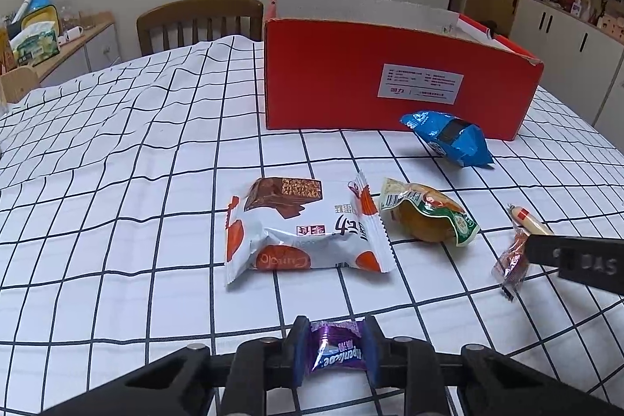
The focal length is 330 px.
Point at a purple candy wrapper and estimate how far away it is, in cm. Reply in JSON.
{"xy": [334, 342], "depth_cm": 13.6}
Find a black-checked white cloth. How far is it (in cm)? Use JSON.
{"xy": [116, 177], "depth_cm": 22.8}
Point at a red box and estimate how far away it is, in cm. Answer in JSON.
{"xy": [332, 49], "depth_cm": 22.9}
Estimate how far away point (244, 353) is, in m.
0.091
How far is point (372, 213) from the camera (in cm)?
19.9
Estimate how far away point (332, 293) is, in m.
0.182
